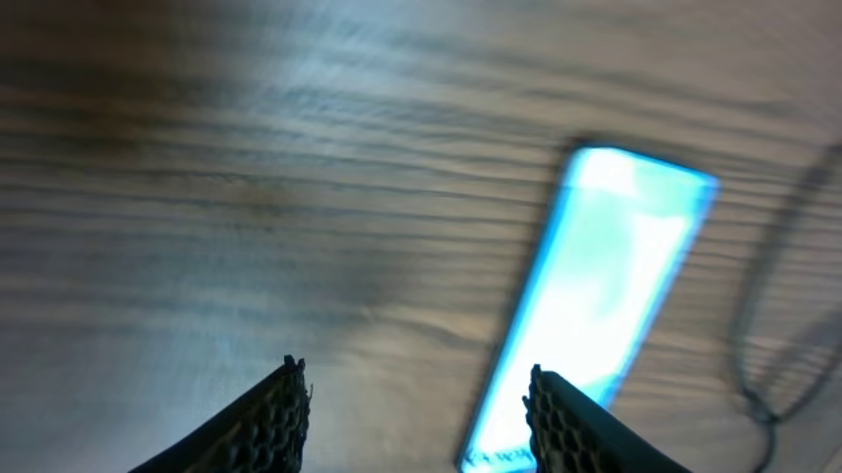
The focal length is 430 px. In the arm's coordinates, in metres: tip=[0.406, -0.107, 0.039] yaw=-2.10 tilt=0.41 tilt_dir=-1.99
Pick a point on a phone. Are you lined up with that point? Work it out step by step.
Phone: pixel (633, 201)
Spot straight below the gripper: (358, 287)
Offset right in the image ≈ 0.101 m
Offset up in the image ≈ 0.019 m
Image right, in the arm's axes = (cos(yaw), sin(yaw)) = (cos(-2.10), sin(-2.10)) = (-0.505, -0.863)
Image up, in the arm's axes = (-sin(yaw), cos(yaw)) = (0.863, -0.505)
Move = offset right · image right + offset up · image up = 0.101 · (-0.505, -0.863) + 0.019 · (0.863, -0.505) = (-0.035, -0.097) m
Target = tip + move = (0.406, -0.107) + (-0.035, -0.097) = (0.371, -0.204) m
Length of the move = √((-0.035)² + (-0.097)²) = 0.103 m
Lined up (within 0.02 m)? 0.103 ≥ 0.02, so no
